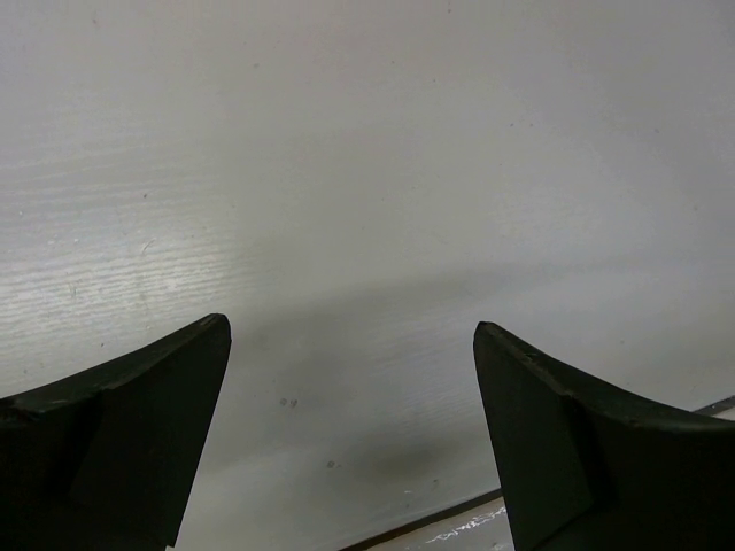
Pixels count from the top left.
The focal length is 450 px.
What's the 3D distance pixel [645, 292] to pixel [435, 465]? 183 millimeters
Compute the depth of pixel [645, 292] in camera coordinates. 300 millimeters
Tell which is farther away: pixel [56, 413] or pixel [435, 465]. Pixel [435, 465]
Can you measure pixel [586, 309] to pixel [56, 413]? 286 millimeters
Answer this for the image: pixel [586, 309] closer to the camera than pixel [594, 499]? Answer yes or no. No
